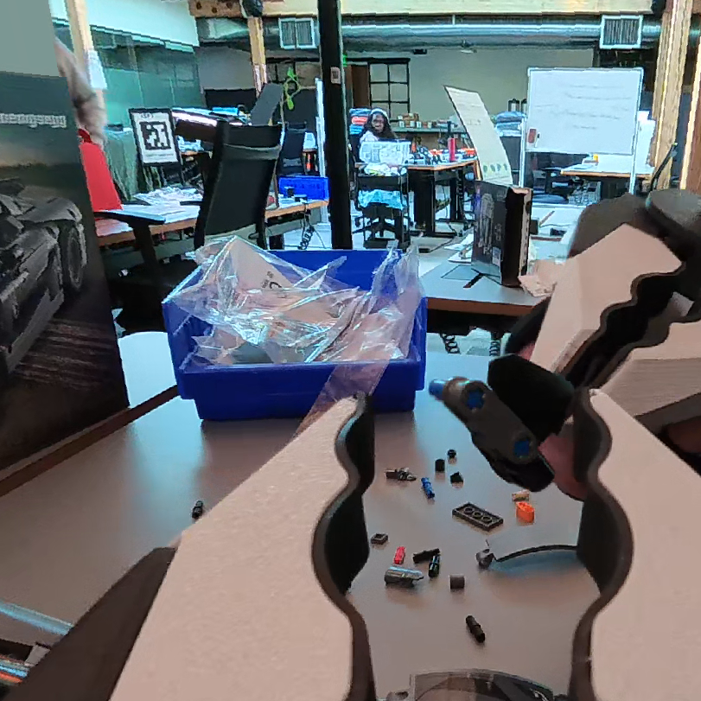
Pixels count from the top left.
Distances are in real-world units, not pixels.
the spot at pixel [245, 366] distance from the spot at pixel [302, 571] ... 52 centimeters
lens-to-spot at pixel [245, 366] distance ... 60 centimeters
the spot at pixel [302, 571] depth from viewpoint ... 9 centimeters
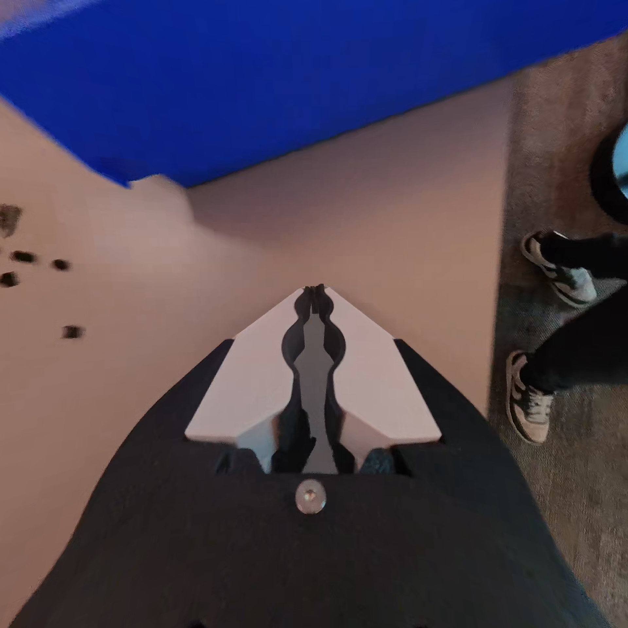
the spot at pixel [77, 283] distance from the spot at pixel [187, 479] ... 19 centimeters
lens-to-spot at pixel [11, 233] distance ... 18 centimeters
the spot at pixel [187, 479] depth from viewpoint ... 6 centimeters
